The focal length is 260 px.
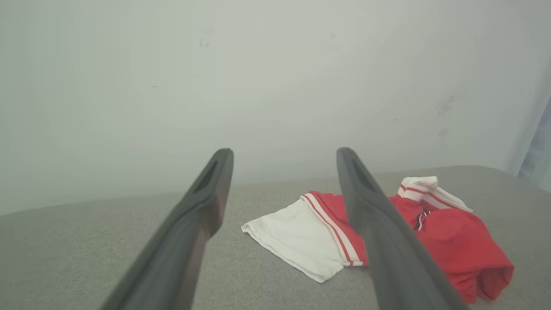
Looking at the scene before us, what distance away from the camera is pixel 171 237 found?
0.070 metres

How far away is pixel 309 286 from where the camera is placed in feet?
0.986

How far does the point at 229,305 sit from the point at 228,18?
1.731ft

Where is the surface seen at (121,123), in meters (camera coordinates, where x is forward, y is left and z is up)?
(0.589, 0.339, 0.069)

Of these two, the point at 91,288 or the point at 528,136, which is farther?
the point at 528,136

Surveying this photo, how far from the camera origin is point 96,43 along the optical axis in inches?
20.26

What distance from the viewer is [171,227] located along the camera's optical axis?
0.073m

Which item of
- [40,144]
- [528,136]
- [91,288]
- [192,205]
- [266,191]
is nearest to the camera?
[192,205]

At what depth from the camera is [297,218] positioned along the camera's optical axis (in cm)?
40.7

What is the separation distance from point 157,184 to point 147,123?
0.511ft

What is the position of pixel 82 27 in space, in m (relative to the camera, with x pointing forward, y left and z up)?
(0.498, 0.374, 0.246)

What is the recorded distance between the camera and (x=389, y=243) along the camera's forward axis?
6.4 centimetres

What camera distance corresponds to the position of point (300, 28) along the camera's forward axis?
1.949 feet

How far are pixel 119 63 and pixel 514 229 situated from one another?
78.7 centimetres

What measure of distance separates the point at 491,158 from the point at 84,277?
1.259 m

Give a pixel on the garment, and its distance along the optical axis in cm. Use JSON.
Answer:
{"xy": [450, 242], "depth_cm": 26.5}

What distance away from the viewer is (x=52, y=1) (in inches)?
18.54

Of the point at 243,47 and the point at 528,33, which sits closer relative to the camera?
the point at 243,47
